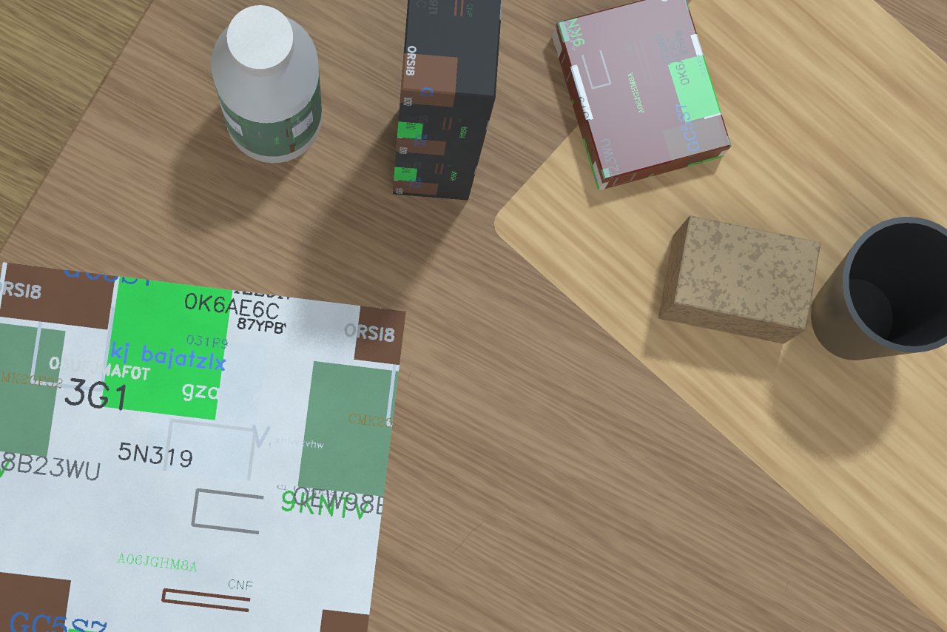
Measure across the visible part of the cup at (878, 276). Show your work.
Physical span ≈ 6.6 cm
Opposite edges: (878, 223), (878, 357)
Span in pixels = 357 - 223 = 134 px
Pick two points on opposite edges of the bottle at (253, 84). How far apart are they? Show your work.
Physical span ≈ 4.9 cm
Opposite edges: (216, 88), (319, 79)
Span in pixels = sqrt((319 - 216)^2 + (88 - 79)^2) = 103 px
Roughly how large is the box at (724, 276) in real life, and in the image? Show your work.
Physical span ≈ 7.6 cm
Opposite edges: (667, 265), (812, 294)
Span in pixels = sqrt((812 - 667)^2 + (294 - 265)^2) = 148 px
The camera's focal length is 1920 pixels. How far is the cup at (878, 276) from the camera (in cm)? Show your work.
Depth = focal length * physical span / span in pixels = 1920 * 6.6 / 134 = 94.6 cm
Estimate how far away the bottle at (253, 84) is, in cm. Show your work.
Depth = focal length * physical span / span in pixels = 1920 * 4.9 / 103 = 91.3 cm
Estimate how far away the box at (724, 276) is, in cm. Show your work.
Depth = focal length * physical span / span in pixels = 1920 * 7.6 / 148 = 98.6 cm
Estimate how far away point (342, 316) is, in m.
0.999
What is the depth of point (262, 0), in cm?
102.2
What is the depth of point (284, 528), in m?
0.981
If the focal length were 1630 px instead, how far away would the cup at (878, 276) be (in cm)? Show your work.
Depth = focal length * physical span / span in pixels = 1630 * 6.6 / 134 = 80.3 cm
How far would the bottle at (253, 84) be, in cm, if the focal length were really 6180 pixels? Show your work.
Depth = focal length * physical span / span in pixels = 6180 * 4.9 / 103 = 294.0 cm
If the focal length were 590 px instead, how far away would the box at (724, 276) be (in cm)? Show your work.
Depth = focal length * physical span / span in pixels = 590 * 7.6 / 148 = 30.3 cm
